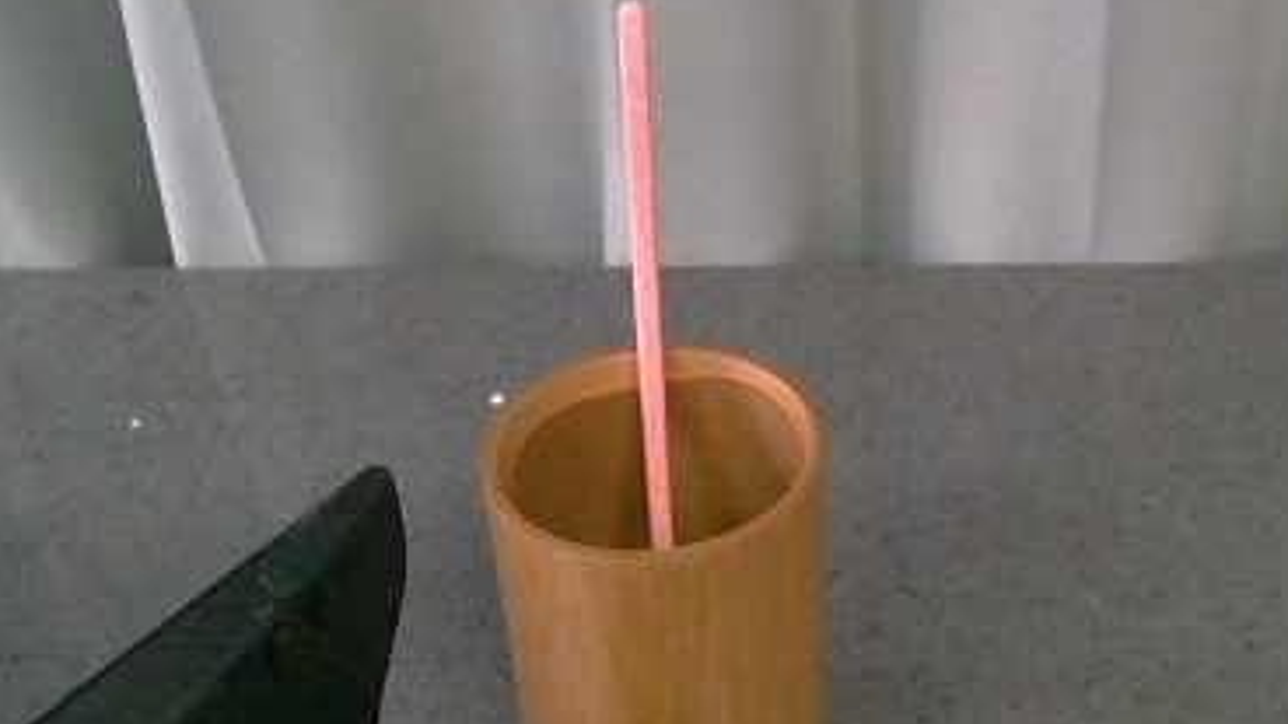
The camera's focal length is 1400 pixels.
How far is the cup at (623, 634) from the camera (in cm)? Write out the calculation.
Actual size ≈ 7.7 cm
Edge pixels: (509, 634), (824, 634)
Apparent size = 824 − 509 = 315 px
Distance = focal length × actual size ÷ apparent size = 1400 × 7.7 ÷ 315 = 34.2 cm
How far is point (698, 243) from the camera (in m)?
0.651
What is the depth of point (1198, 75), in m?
0.610
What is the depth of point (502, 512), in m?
0.321
